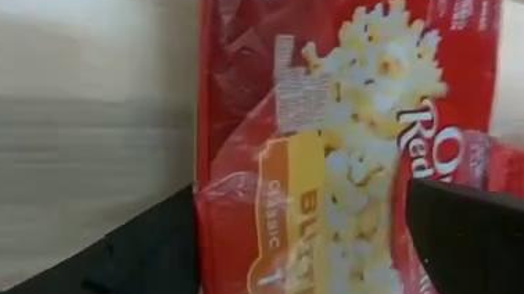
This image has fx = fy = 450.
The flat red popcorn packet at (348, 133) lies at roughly 4 inches from the camera.
